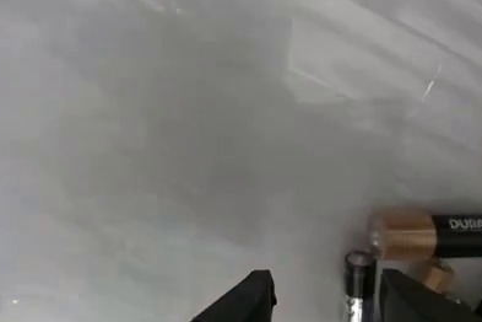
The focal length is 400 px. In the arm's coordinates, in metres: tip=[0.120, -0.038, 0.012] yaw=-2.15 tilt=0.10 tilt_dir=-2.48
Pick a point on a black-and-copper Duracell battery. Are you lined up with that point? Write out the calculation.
Black-and-copper Duracell battery: at (450, 230)
Spot straight below the gripper: (316, 244)
Error right in the picture ≈ 0.042 m
Error up in the picture ≈ 0.007 m
Picture right, in the arm's axes = (cos(yaw), sin(yaw)) = (cos(-2.15), sin(-2.15)) = (-0.547, -0.837)
Picture up, in the arm's axes = (-sin(yaw), cos(yaw)) = (0.837, -0.547)
Move = error right × picture right + error up × picture up = 0.042 × (-0.547, -0.837) + 0.007 × (0.837, -0.547) = (-0.017, -0.039) m
Target = tip + move = (0.120, -0.038) + (-0.017, -0.039) = (0.103, -0.077) m
Distance to move = √((-0.017)² + (-0.039)²) = 0.043 m
Lined up (within 0.02 m)? 0.043 ≥ 0.02, so no
